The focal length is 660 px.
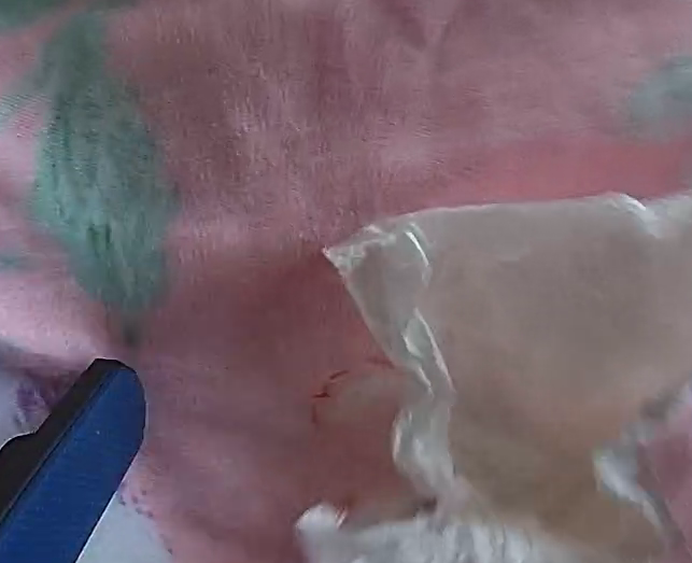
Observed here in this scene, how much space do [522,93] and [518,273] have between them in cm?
3.4

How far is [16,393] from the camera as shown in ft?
0.329

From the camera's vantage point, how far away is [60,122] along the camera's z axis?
0.103 m

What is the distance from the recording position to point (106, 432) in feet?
0.320

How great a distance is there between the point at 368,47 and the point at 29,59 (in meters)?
0.060

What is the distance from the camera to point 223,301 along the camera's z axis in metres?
0.109

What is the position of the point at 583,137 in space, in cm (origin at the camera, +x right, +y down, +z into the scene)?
(4.2, -2.5, 11.0)

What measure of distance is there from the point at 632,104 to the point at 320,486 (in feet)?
0.287

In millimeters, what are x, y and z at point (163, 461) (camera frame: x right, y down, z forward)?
(-32, 32, 109)

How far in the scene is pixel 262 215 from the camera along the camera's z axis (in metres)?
0.109

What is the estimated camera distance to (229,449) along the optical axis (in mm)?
110

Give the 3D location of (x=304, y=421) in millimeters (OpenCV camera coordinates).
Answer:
(-7, 24, 110)

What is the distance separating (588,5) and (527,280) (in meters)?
0.052

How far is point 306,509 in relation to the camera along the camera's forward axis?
11.1 centimetres

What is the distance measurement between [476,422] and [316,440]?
1.06 inches

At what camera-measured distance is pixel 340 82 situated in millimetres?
107

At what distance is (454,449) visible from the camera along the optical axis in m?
0.101

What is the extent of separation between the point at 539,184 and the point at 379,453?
0.054 meters
